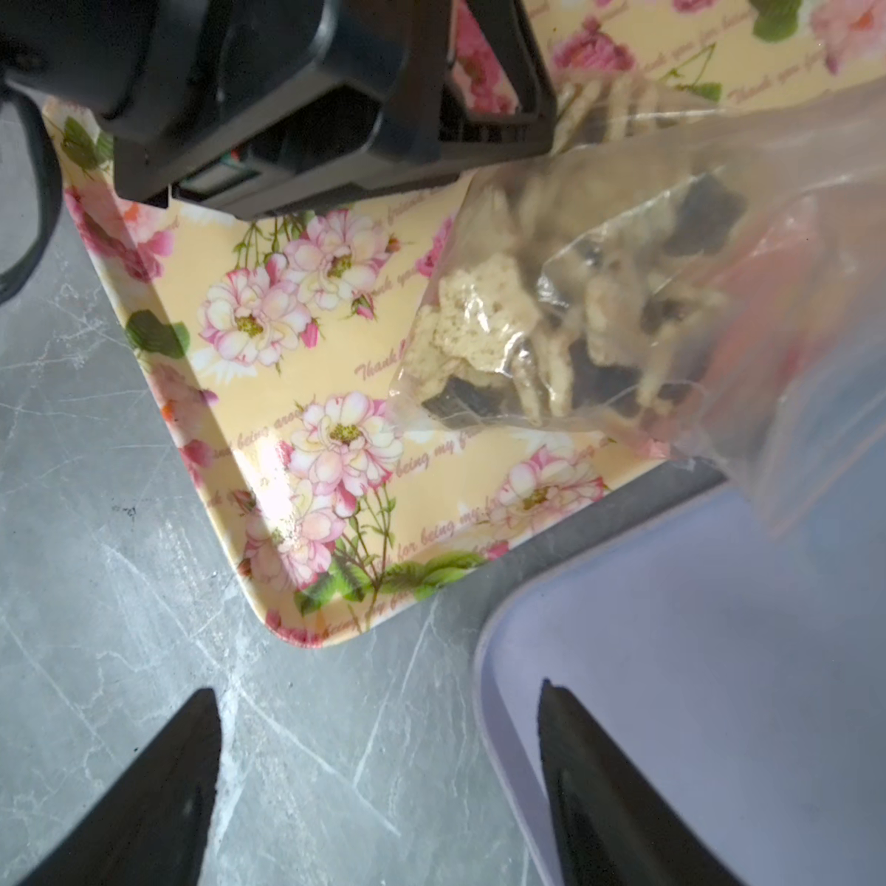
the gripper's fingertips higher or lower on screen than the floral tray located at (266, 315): Lower
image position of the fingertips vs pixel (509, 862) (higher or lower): Higher
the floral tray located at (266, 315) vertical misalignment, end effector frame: Up 43 millimetres
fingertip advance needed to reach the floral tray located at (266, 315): 115 millimetres
